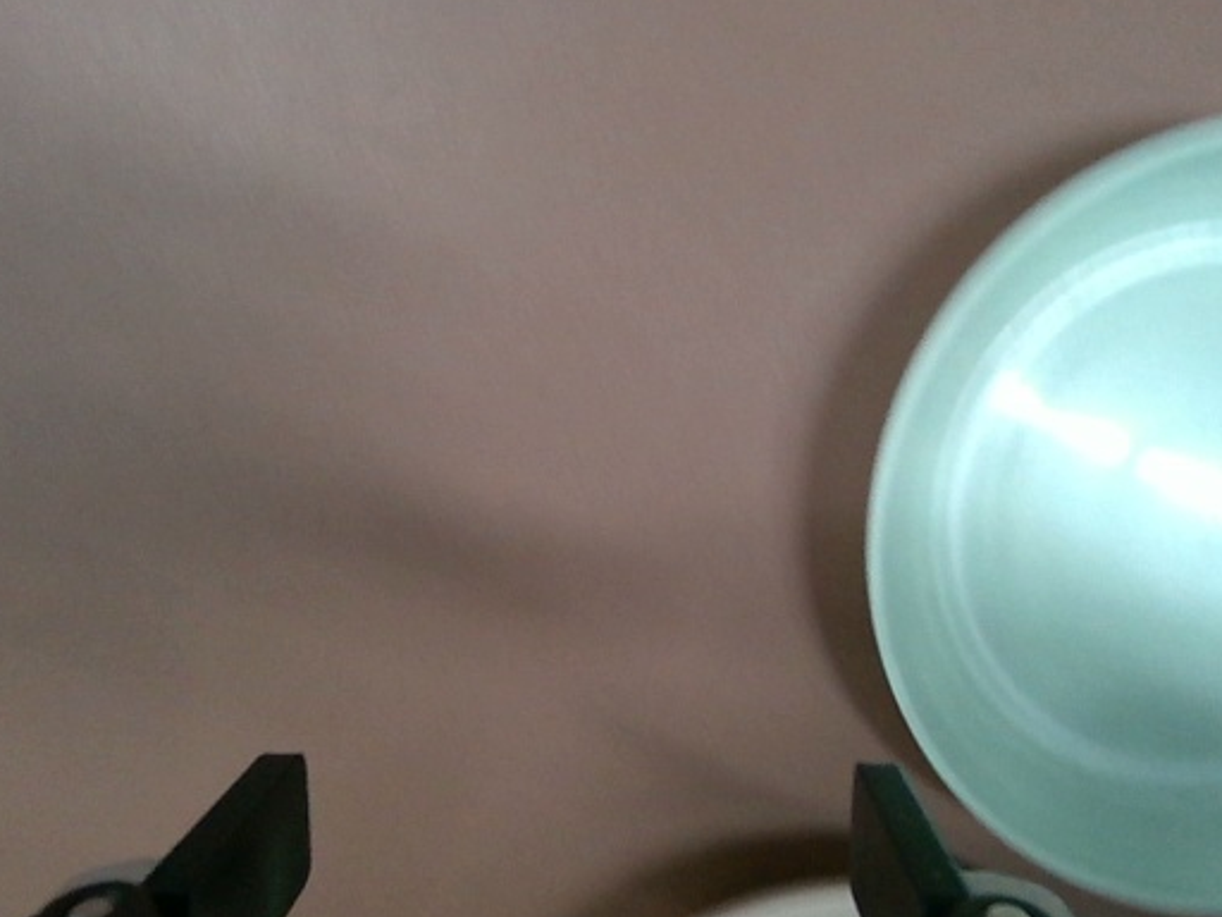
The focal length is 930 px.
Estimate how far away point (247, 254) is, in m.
0.234
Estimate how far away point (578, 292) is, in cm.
23.6
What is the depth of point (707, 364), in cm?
23.9
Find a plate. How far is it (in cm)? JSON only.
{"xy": [1134, 519], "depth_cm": 23.9}
